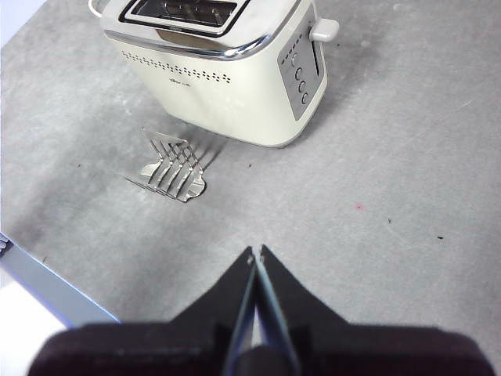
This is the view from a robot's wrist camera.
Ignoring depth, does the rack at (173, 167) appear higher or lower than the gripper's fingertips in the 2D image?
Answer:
Higher.
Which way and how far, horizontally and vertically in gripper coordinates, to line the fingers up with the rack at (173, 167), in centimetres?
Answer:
Left by 12.4 cm and down by 9.1 cm.
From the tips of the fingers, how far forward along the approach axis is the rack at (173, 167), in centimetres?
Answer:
39.7 cm.
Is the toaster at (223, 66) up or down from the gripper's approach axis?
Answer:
Up.
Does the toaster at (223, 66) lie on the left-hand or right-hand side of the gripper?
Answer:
Left.
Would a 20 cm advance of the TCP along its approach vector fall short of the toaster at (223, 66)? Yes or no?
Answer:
Yes.
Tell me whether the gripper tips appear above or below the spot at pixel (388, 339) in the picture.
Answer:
Above.
